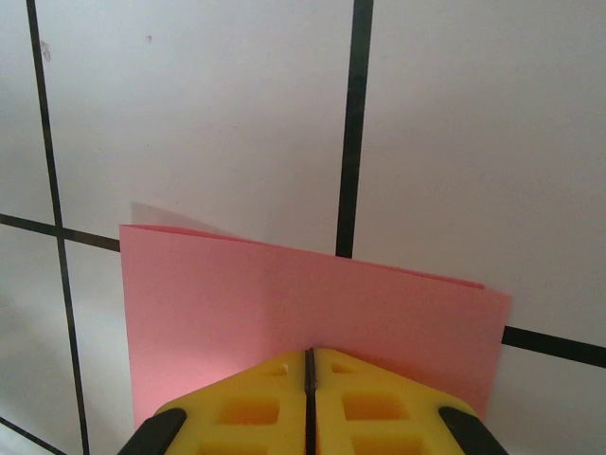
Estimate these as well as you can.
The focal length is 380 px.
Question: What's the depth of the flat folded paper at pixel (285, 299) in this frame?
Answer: About 9.2cm.

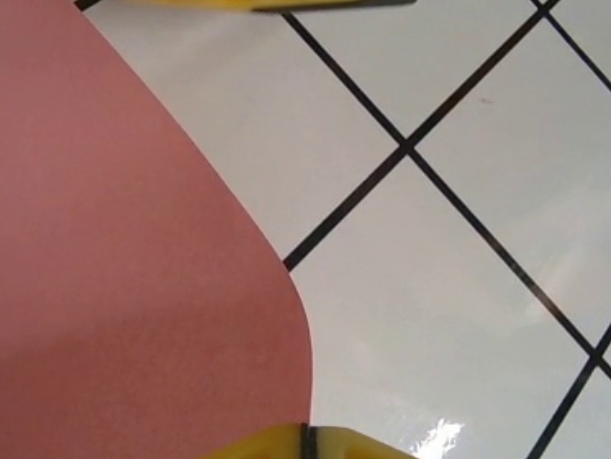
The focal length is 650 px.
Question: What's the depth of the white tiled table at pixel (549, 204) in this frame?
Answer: About 24.0cm.

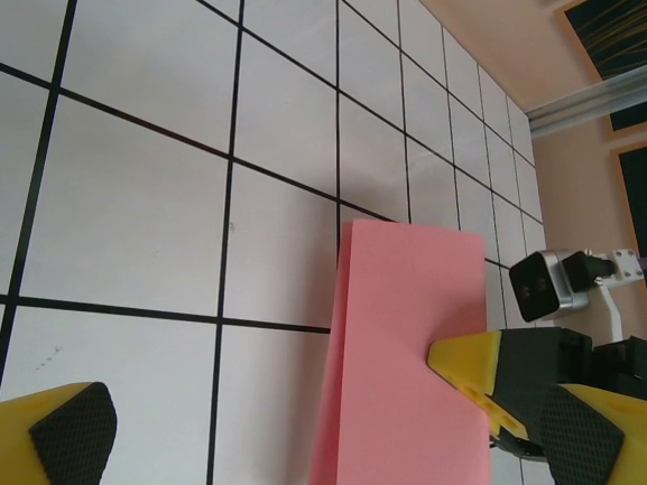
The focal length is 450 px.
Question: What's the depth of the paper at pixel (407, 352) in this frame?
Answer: About 25.1cm.

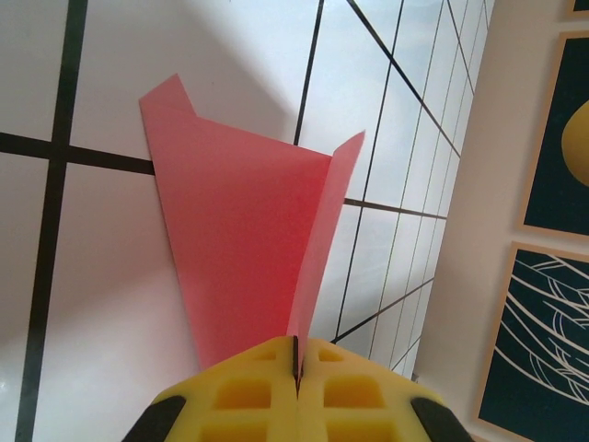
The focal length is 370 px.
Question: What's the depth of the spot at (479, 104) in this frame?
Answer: About 63.3cm.

